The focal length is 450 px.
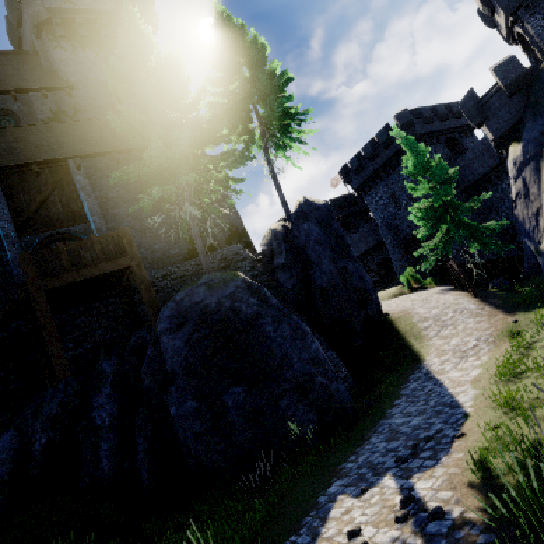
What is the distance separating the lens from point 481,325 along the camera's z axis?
54.8 feet

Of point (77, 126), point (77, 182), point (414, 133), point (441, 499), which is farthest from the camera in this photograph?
point (414, 133)

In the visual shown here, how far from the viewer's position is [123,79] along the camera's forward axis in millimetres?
17963

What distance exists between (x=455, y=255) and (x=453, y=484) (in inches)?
1425

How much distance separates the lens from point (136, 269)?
15609 millimetres

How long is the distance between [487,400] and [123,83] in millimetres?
17343

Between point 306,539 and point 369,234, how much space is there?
4717 centimetres

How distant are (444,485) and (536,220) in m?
18.5

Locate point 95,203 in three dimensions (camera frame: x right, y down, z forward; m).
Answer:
(-7.16, -2.89, 18.83)

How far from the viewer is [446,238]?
2677cm

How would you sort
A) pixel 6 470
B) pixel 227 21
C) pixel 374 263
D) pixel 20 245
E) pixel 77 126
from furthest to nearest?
pixel 374 263 → pixel 227 21 → pixel 77 126 → pixel 20 245 → pixel 6 470

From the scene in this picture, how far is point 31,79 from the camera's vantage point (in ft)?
77.3

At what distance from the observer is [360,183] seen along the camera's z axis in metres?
47.4

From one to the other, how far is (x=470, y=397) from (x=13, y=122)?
917 inches

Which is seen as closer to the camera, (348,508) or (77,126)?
(348,508)

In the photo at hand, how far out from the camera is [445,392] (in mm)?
12701

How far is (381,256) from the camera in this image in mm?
53699

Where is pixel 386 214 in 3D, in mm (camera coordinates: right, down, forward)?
(12255, -6162, 46356)

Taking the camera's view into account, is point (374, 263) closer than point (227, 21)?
No

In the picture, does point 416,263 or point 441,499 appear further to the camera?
point 416,263

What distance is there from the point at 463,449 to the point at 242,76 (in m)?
19.3

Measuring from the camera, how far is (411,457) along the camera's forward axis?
30.9 ft

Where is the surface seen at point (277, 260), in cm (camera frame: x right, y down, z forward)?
(29, -55, 1945)
